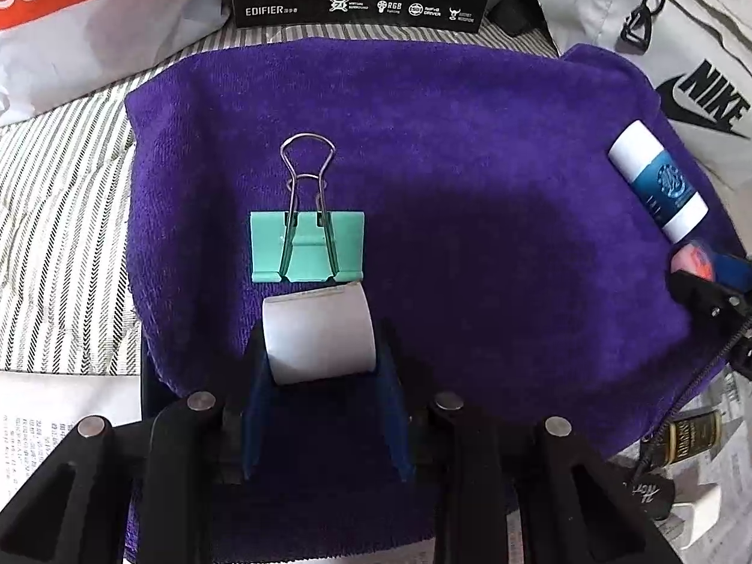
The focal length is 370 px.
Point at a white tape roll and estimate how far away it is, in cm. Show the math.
Location: (319, 334)
Edge pixels: (265, 342), (371, 325)
Span in the image = sqrt((371 - 265)^2 + (342 - 325)^2) = 107 px
True span ≈ 3.1 cm
Distance = focal length * true span / span in the image = 370 * 3.1 / 107 = 10.7 cm
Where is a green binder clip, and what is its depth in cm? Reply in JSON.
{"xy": [295, 244], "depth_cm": 13.2}
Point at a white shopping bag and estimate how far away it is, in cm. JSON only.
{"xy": [58, 17], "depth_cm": 13.8}
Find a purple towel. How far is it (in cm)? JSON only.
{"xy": [515, 263], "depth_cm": 14.6}
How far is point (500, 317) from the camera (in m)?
0.133
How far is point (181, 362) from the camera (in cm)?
9.7
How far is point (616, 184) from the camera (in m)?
0.176
